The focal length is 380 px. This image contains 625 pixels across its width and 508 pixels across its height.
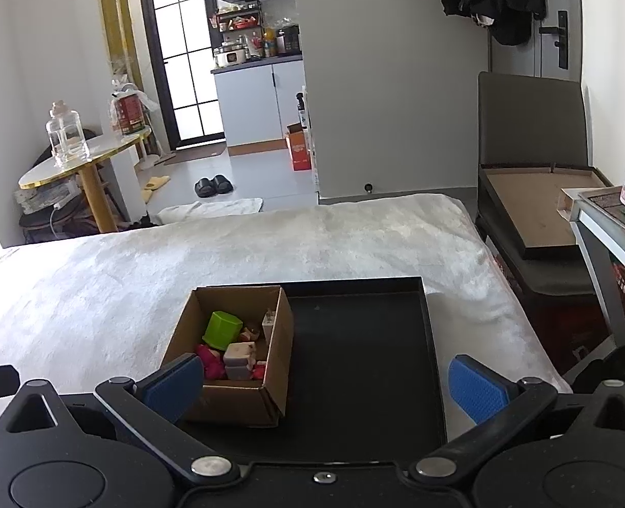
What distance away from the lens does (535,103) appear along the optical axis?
2.845ft

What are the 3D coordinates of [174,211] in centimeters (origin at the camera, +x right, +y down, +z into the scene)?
(-81.5, -25.5, 215.2)

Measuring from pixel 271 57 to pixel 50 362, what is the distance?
2.700 m

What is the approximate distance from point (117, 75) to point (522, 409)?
3.626 m

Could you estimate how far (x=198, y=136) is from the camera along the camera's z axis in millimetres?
3291

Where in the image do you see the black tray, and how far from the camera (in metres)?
(366,363), 0.534 metres

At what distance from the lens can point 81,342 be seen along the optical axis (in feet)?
2.103

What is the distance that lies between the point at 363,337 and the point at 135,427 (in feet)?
1.754

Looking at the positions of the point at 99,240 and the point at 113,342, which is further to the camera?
the point at 99,240

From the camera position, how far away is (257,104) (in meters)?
2.708

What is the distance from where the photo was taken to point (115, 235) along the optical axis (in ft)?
3.420

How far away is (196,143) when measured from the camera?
3.323 m

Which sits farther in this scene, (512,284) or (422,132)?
(422,132)

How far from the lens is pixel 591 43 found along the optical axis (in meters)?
0.739

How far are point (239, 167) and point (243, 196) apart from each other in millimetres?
560

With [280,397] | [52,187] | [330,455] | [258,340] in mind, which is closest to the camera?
[330,455]

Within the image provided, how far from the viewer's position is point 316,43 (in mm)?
1518

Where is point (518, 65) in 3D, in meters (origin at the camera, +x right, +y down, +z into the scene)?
(0.817, -0.764, 1.239)
